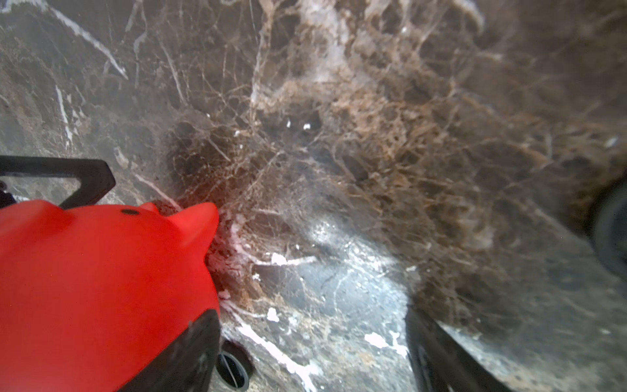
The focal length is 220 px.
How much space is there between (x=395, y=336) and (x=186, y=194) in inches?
5.61

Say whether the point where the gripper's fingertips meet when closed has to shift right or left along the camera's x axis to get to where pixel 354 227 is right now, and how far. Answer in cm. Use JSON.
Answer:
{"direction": "right", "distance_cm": 1.9}

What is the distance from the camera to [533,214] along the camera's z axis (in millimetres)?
75

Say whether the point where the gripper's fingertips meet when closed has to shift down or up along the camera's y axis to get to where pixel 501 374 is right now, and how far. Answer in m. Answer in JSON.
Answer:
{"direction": "down", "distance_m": 0.020}

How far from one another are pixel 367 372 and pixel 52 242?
15.7 cm

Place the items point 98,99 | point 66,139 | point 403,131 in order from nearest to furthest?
1. point 403,131
2. point 98,99
3. point 66,139

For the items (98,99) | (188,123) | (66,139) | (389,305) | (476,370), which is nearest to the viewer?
(476,370)

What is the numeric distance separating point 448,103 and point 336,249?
0.238ft

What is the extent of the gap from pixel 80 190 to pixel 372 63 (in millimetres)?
165

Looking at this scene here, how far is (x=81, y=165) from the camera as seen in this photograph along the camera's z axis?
0.402ft

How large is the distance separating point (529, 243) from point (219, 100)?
0.143m

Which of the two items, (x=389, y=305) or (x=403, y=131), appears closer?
(x=403, y=131)

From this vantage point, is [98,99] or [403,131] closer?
[403,131]

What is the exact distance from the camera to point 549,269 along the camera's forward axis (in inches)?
3.02

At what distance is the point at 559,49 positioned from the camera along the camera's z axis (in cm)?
6.3

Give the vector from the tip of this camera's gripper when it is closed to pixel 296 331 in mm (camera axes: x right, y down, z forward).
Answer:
(-11, 27, 39)

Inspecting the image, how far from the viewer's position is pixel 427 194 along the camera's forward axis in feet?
0.282

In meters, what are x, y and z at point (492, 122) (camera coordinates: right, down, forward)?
(0.060, -0.022, 0.073)

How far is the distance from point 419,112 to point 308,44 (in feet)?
0.166

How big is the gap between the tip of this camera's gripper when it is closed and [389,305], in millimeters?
37

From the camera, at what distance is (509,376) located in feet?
0.299

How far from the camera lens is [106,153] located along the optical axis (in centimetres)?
16.7

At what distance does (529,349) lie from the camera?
0.280ft

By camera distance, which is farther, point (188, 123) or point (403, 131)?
point (188, 123)

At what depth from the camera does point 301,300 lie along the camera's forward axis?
0.126 meters

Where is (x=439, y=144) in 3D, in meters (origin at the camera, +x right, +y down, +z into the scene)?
(0.047, -0.017, 0.080)

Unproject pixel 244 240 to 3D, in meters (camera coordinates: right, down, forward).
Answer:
(-0.041, 0.026, 0.132)
